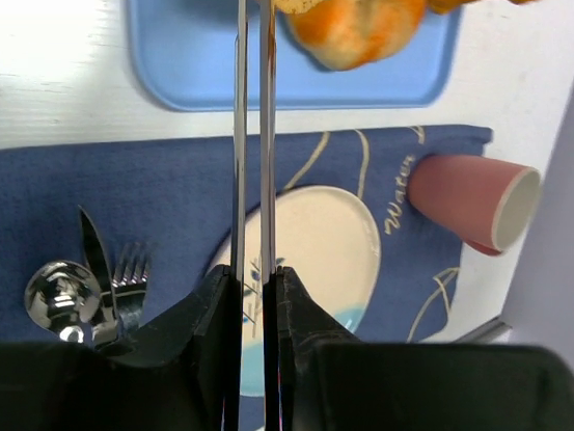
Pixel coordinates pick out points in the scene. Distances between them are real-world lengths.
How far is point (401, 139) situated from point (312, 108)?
4.66 inches

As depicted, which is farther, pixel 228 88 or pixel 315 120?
pixel 315 120

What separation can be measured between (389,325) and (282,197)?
270 mm

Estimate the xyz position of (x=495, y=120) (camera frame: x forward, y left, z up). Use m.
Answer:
(0.511, -0.255, 0.116)

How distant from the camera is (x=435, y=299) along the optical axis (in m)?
0.551

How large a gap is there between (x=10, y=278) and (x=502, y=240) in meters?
0.411

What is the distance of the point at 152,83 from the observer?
0.786 feet

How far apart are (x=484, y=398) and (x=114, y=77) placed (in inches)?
9.63

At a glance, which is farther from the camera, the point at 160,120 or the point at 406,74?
the point at 406,74

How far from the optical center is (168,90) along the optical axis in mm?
248

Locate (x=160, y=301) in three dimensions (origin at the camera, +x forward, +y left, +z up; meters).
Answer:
(0.292, 0.093, -0.063)

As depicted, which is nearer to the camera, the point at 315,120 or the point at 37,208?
the point at 37,208

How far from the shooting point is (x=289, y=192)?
325mm

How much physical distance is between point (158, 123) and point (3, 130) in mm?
83

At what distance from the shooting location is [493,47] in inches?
17.92

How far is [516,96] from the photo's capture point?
523mm

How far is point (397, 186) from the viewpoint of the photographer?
427 mm

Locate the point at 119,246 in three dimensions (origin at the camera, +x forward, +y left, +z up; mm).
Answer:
(259, 108, -20)

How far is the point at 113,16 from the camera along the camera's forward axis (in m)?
0.218

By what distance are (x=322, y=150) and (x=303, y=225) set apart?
66 millimetres

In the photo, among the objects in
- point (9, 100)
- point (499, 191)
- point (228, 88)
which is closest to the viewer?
point (9, 100)

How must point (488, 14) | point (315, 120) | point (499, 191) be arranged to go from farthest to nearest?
point (488, 14), point (499, 191), point (315, 120)

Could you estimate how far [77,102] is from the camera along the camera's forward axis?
0.220 m
